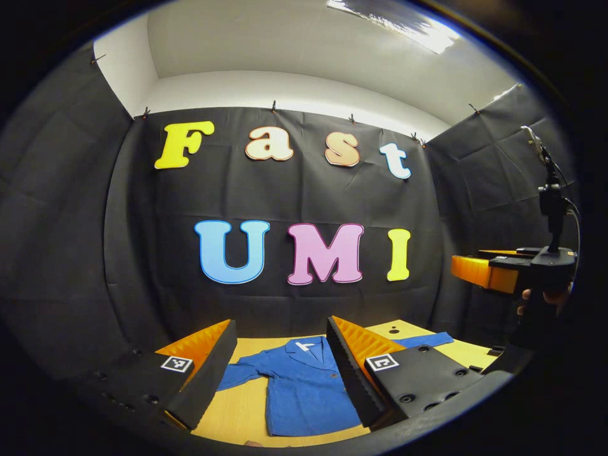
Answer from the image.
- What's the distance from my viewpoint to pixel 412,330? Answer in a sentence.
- The depth is 85.1 centimetres.
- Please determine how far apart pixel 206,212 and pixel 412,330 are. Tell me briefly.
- Looks like 124.7 centimetres.
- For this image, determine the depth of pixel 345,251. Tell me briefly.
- Approximately 93.4 centimetres.
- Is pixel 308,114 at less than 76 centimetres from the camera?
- No.
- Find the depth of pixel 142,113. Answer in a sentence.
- I'd estimate 72.9 centimetres.
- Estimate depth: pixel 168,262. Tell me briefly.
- About 74.9 centimetres.
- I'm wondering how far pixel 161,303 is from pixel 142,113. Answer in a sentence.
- They're about 126.2 centimetres apart.
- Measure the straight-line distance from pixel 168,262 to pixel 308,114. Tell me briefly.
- About 113.4 centimetres apart.
